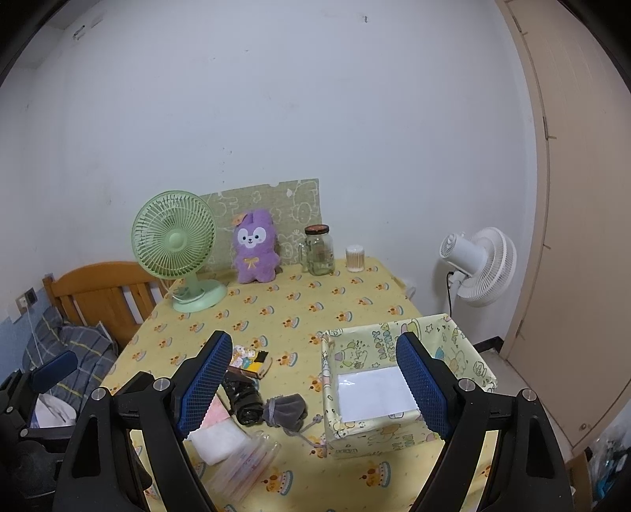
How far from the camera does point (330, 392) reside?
0.767 feet

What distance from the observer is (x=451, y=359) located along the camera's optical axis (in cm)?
29.2

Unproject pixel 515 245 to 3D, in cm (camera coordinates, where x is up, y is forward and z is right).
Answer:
(12.2, 88.1, 98.8)

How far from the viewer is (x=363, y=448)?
0.210 m

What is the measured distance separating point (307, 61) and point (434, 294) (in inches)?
39.76

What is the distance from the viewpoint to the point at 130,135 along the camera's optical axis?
0.583m

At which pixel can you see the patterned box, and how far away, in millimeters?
(406, 425), 197 millimeters

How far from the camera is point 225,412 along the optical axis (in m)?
0.294

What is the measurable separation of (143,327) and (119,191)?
1.744 feet

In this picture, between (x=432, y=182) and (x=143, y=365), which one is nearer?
(x=143, y=365)

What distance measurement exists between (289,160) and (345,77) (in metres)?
0.346

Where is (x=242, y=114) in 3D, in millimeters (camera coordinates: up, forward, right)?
(487, 626, -223)

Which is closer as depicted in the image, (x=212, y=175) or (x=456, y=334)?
(x=456, y=334)

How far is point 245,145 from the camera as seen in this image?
667 mm

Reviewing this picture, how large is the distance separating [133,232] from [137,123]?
0.501 meters

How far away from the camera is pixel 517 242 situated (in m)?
0.877

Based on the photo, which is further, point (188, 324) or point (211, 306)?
point (211, 306)

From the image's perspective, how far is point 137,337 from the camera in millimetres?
490
